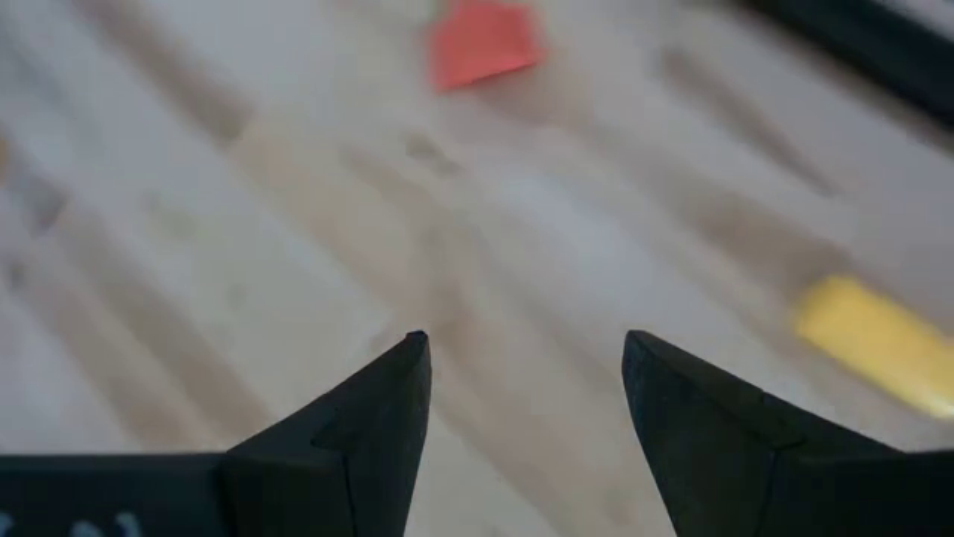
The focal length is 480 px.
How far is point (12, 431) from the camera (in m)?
0.333
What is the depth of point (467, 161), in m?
0.257
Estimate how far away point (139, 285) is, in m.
0.310
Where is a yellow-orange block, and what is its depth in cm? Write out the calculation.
Position in the image: (880, 342)
Edges: (864, 378), (907, 308)
Apparent size = sqrt((907 - 864)^2 + (378 - 308)^2) = 82 px
Actual size: about 3.2 cm
Depth = focal length * actual size / apparent size = 480 * 3.2 / 82 = 18.7 cm
